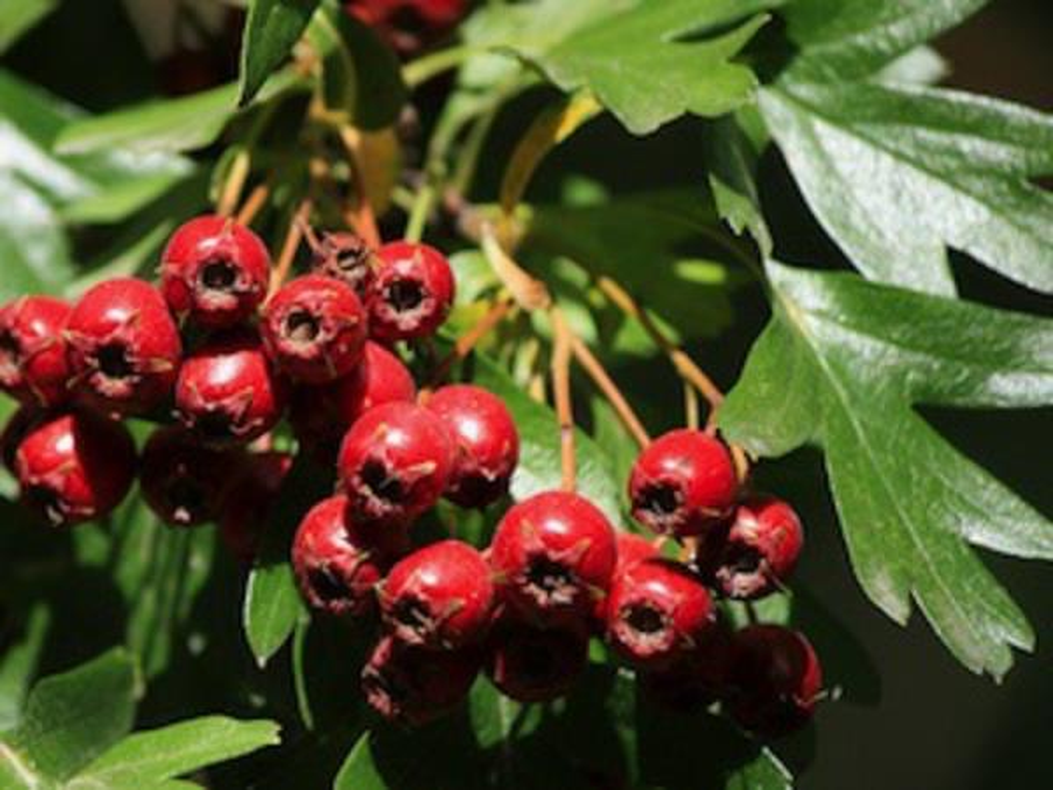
42 centimetres: is pixel 906,171 farther than that from the camera?
no

I'd like the distance from the camera to the shiny red fruit seen at 123,346. Give it in cm. A rough figure will do. Spell it out.
twenty-four centimetres

Camera-to-green leaf seen at 548,446 range (cm)? A rough figure will do. Spell it out.
twenty-six centimetres

Estimate how far the stem seen at 564,399 lies from the shiny red fruit seen at 123,346 in the physical scene. Give it in cm. A rough figure will do. Spell it out.
four centimetres

the depth at pixel 90,429 (cm)? A rough figure will do. Spell it out.
twenty-five centimetres

Pixel 911,316 from the green leaf seen at 548,446, distance (cm)? A rough figure will do. Spell it out.
three centimetres

